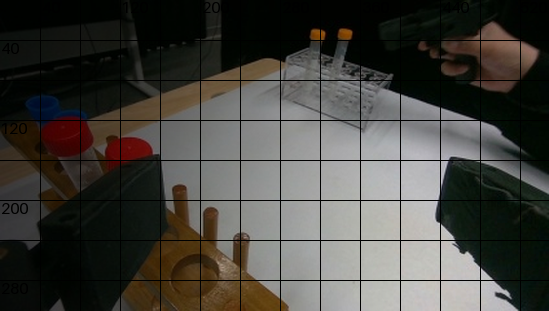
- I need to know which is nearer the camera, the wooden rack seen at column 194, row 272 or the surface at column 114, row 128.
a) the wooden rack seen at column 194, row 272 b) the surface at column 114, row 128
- a
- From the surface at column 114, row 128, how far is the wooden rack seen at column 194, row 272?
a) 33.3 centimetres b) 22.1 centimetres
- a
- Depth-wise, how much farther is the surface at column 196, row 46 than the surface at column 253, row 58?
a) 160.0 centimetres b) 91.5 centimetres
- b
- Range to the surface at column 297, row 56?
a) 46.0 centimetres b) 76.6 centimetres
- a
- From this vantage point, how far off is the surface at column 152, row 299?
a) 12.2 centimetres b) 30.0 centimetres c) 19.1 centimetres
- c
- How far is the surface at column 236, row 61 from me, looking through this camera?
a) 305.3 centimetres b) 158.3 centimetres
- b
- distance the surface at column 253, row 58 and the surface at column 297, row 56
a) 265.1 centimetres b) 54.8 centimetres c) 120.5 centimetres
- c
